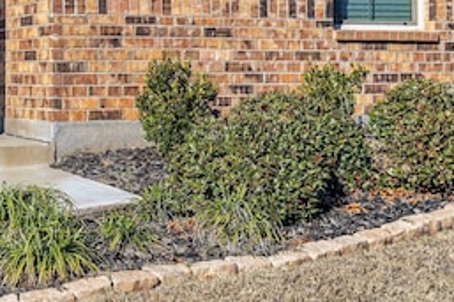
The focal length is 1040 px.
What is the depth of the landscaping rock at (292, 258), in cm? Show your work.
Edge pixels: (269, 262), (308, 253)
Real size ≈ 22.4 cm
Apparent size = sqrt((308 - 269)^2 + (262 - 253)^2) = 40 px
Distance = focal length * real size / apparent size = 1040 * 22.4 / 40 = 582.4 cm
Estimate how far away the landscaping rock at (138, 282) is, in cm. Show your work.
Edge pixels: (112, 284), (159, 279)
Real size ≈ 24.5 cm
Apparent size = sqrt((159 - 112)^2 + (284 - 279)^2) = 47 px
Distance = focal length * real size / apparent size = 1040 * 24.5 / 47 = 542.1 cm
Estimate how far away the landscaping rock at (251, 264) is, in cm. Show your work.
Edge pixels: (227, 261), (269, 258)
Real size ≈ 23.0 cm
Apparent size = sqrt((269 - 227)^2 + (261 - 258)^2) = 42 px
Distance = focal length * real size / apparent size = 1040 * 23.0 / 42 = 569.5 cm
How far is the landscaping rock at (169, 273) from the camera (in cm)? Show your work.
Edge pixels: (142, 269), (189, 267)
Real size ≈ 25.1 cm
Apparent size = sqrt((189 - 142)^2 + (269 - 267)^2) = 47 px
Distance = focal length * real size / apparent size = 1040 * 25.1 / 47 = 555.4 cm
